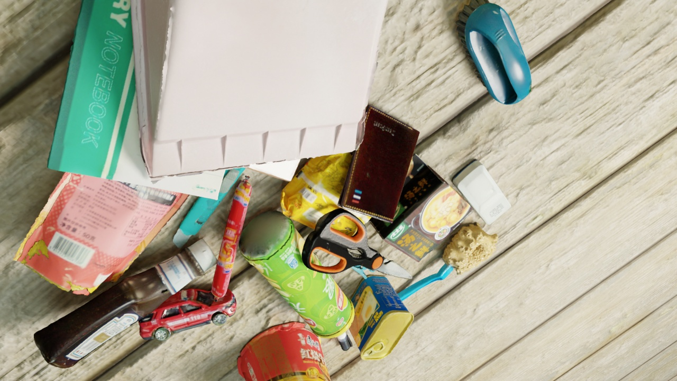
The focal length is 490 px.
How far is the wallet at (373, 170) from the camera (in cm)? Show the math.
Edge pixels: (394, 117), (364, 214)
Physical size ≈ 12.0 cm
Size in pixels = √((394 − 364)² + (214 − 117)²) = 102 px
Distance = focal length × physical size / size in pixels = 490 × 12.0 / 102 = 57.6 cm
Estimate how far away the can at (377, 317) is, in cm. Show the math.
Edge pixels: (377, 275), (377, 359)
Physical size ≈ 12.9 cm
Size in pixels = 359 − 275 = 84 px
Distance = focal length × physical size / size in pixels = 490 × 12.9 / 84 = 75.2 cm
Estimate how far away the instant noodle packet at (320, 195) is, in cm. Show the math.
Edge pixels: (313, 158), (313, 228)
Physical size ≈ 8.7 cm
Size in pixels = 228 − 158 = 70 px
Distance = focal length × physical size / size in pixels = 490 × 8.7 / 70 = 60.9 cm
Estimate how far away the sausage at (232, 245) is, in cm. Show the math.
Edge pixels: (246, 175), (215, 299)
Physical size ≈ 14.9 cm
Size in pixels = √((246 − 215)² + (299 − 175)²) = 128 px
Distance = focal length × physical size / size in pixels = 490 × 14.9 / 128 = 57.0 cm
